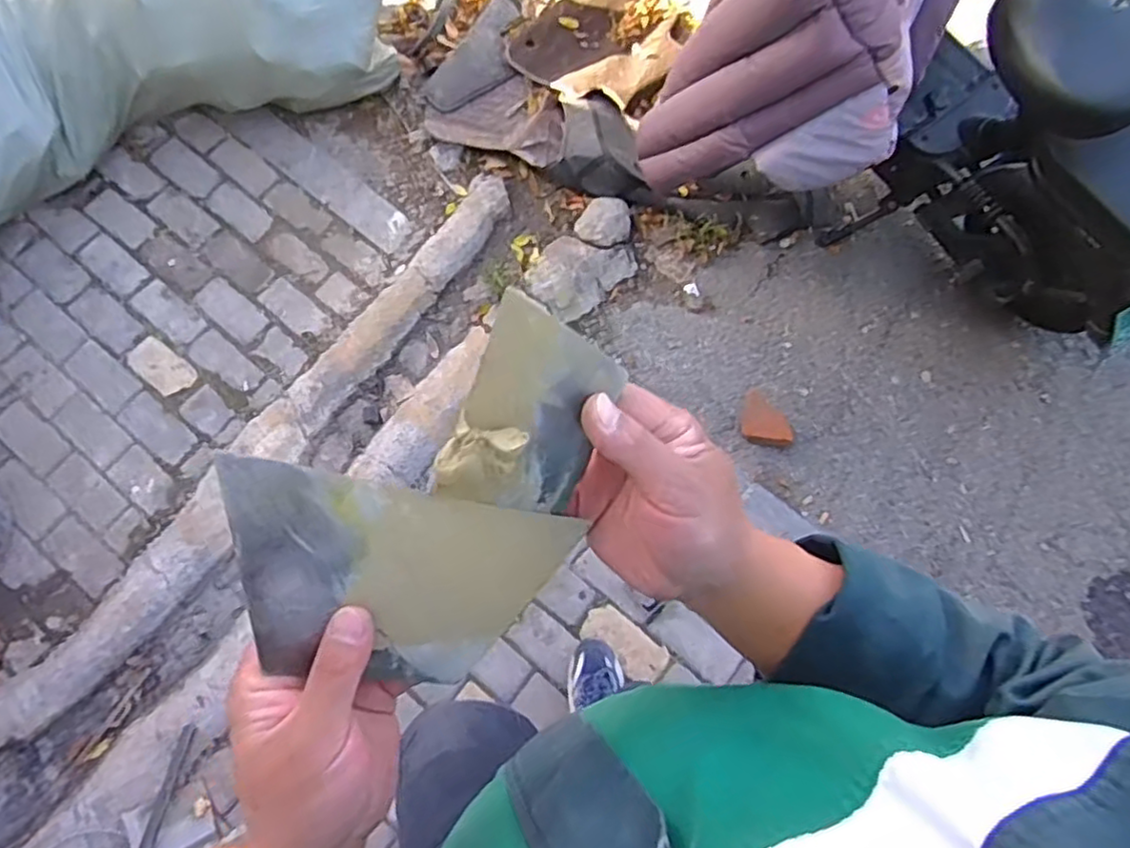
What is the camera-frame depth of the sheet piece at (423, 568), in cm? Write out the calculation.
Edges: (215, 462), (586, 534)
True span parallel to the image plane ≈ 18.8 cm
Span in the image = √((586 − 215)² + (534 − 462)²) = 378 px
Focal length ≈ 680 px
Distance = focal length × true span ÷ span in the image = 680 × 18.8 ÷ 378 = 33.8 cm
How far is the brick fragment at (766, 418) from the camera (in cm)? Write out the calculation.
Edges: (744, 395), (792, 443)
True span parallel to the image plane ≈ 15.2 cm
Span in the image = √((792 − 744)² + (443 − 395)²) = 68 px
Distance = focal length × true span ÷ span in the image = 680 × 15.2 ÷ 68 = 152.0 cm
